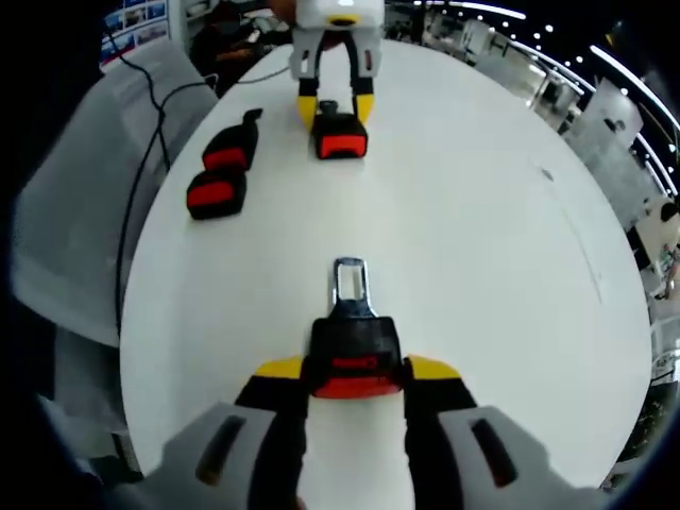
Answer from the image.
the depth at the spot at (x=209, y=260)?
5.8 inches.

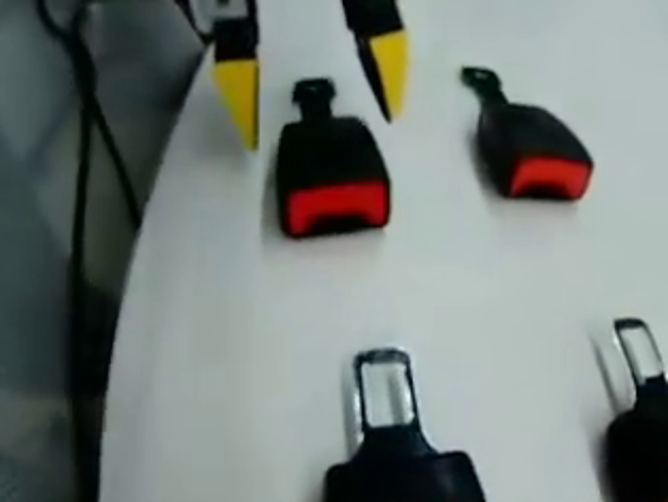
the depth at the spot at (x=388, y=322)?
6.9 inches.

